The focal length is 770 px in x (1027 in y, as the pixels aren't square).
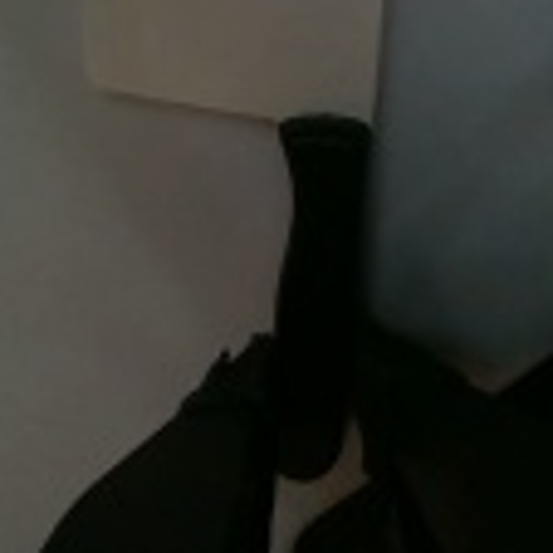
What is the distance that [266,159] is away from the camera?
0.127 m

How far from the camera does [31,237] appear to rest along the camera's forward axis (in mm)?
139

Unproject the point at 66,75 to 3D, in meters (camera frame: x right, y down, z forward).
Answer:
(-0.035, -0.025, 0.128)

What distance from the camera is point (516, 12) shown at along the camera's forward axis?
11.3 centimetres

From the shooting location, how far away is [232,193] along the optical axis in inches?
5.11

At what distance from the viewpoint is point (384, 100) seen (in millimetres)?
121

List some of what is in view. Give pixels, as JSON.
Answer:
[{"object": "cleaver handle", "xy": [335, 227]}]

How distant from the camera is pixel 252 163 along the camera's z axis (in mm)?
128

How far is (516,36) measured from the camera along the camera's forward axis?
11.4 cm

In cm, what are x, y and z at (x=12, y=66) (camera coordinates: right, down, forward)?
(-4.5, -2.7, 13.0)

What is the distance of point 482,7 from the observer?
11.4 cm
